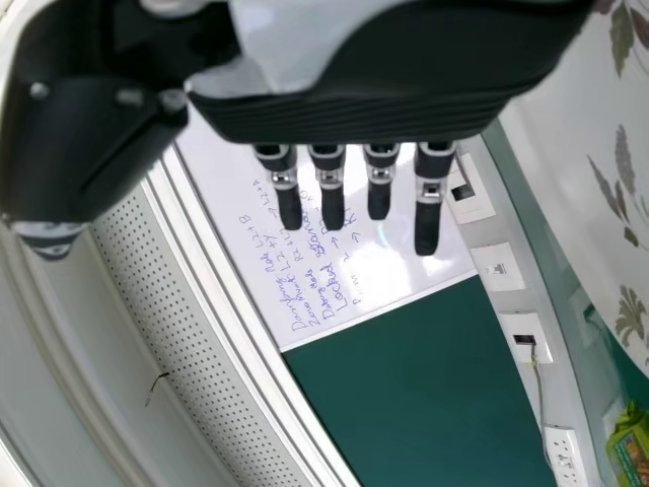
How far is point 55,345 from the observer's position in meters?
0.551

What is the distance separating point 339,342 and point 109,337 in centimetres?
46.4

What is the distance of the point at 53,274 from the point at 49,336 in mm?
123

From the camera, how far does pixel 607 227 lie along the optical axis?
200 millimetres

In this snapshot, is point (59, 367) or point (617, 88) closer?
point (617, 88)

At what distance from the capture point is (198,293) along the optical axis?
71.0 centimetres

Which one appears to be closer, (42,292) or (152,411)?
(42,292)

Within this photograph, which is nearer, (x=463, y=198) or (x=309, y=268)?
(x=463, y=198)

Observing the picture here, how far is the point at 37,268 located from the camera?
22.36 inches

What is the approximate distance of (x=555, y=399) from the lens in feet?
1.735

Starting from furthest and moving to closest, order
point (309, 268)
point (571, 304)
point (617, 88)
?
point (309, 268) → point (571, 304) → point (617, 88)

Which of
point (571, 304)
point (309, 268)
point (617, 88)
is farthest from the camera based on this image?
point (309, 268)

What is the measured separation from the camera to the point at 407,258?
62.6 centimetres

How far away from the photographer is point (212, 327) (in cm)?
71.6

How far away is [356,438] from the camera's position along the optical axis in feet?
2.290

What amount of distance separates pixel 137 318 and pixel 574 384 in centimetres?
84.0

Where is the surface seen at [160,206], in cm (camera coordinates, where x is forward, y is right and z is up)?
(69.7, -36.2, 7.3)

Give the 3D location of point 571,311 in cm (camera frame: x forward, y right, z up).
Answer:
(48.4, 31.9, -9.6)

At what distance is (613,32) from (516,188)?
1.332 feet

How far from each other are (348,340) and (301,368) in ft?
0.368

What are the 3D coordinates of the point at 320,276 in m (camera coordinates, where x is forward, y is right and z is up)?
(0.670, -0.045, -0.058)

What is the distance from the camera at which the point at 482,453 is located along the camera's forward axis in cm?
64.8

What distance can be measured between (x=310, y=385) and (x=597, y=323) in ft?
1.665
